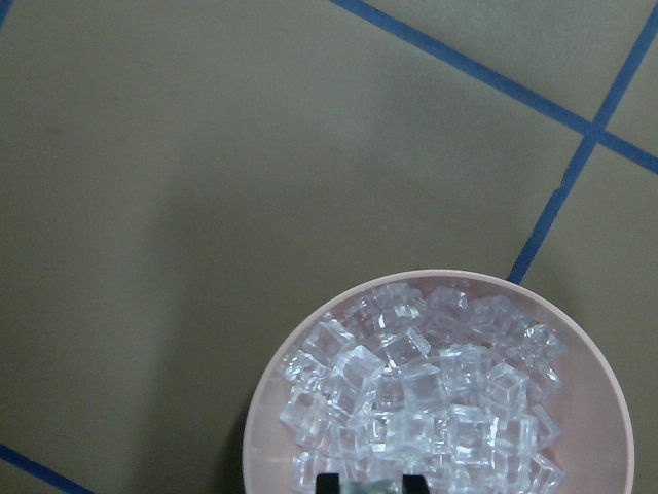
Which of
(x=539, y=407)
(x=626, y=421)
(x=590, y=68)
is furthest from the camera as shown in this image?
(x=590, y=68)

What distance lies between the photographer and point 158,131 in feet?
1.10

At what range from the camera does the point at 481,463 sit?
0.28m

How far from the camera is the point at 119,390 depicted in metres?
0.35

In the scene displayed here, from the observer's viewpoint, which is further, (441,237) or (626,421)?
(441,237)

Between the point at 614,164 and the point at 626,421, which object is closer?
the point at 626,421

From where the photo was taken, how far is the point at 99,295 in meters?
0.34

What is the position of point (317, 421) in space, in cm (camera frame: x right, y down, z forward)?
(-0.8, 10.9, 29.6)

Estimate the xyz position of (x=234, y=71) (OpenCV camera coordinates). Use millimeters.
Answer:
(-67, -121, 332)

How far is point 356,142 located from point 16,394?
309 millimetres

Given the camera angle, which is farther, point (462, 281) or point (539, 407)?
point (539, 407)

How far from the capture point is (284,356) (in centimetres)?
25.6

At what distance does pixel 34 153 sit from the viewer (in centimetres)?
33.8

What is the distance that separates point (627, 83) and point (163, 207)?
13.19 inches

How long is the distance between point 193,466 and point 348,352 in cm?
16.0

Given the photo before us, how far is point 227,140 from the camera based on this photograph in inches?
13.20

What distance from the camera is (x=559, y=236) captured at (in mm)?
334

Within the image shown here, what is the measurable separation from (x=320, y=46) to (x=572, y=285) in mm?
244

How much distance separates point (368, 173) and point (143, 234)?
0.17 m

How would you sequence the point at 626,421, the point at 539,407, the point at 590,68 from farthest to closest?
the point at 590,68, the point at 539,407, the point at 626,421

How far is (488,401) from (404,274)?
0.10m

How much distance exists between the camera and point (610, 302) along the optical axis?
0.34 meters

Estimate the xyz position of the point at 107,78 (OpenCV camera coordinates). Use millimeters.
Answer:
(-157, -117, 334)
